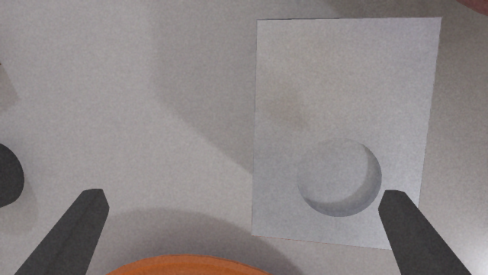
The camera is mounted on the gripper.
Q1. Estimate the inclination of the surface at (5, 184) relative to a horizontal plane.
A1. 90 degrees

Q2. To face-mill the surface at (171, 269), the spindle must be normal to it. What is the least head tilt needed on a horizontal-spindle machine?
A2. 60 degrees

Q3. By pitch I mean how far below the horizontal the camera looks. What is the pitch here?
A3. 76 degrees

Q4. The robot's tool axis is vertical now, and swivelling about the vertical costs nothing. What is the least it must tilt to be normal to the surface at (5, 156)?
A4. 90 degrees

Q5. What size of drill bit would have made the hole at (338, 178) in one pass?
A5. 1.2 inches

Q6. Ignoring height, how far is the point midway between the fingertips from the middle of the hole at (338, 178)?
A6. 1.2 inches

